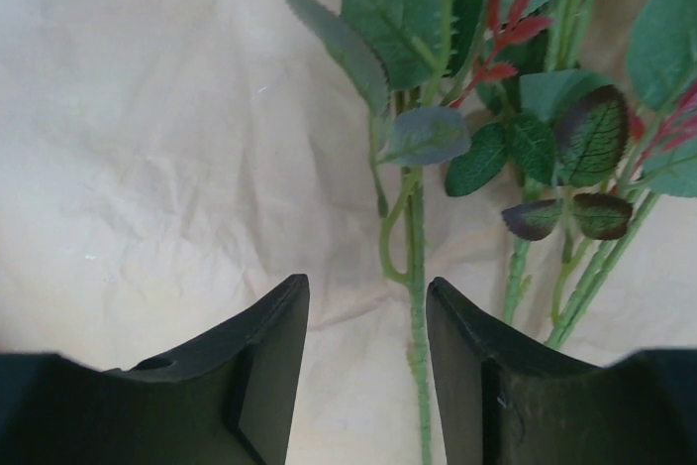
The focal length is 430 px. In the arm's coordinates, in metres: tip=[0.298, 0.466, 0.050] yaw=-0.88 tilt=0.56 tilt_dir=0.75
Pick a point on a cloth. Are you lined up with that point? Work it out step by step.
Cloth: at (166, 184)
Where the gripper would land: (367, 260)
Gap right in the image ≈ -0.072 m
Gap up in the image ≈ 0.032 m
Image right, in the arm's axes = (cos(yaw), sin(yaw)) = (cos(-0.88), sin(-0.88)) = (0.637, -0.771)
Image up, in the arm's axes = (-sin(yaw), cos(yaw)) = (0.771, 0.637)
Move = gap right · image right + gap up · image up = -0.072 · (0.637, -0.771) + 0.032 · (0.771, 0.637) = (-0.021, 0.076) m
New position = tip + move = (0.298, 0.466) + (-0.021, 0.076) = (0.277, 0.542) m
Distance to move = √((-0.021)² + 0.076²) = 0.079 m
Lined up (within 0.02 m)? 0.079 ≥ 0.02, so no
